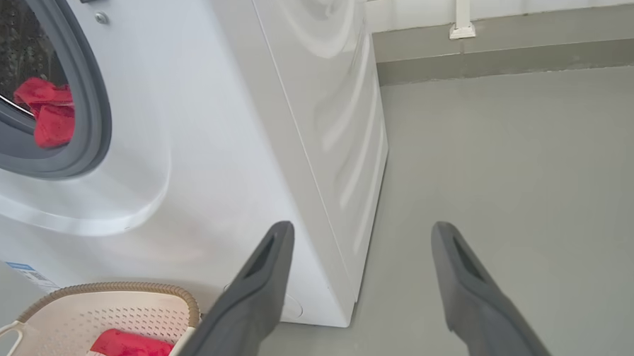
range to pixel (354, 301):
18 inches
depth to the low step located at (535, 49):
30 inches
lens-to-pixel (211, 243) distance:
15 inches
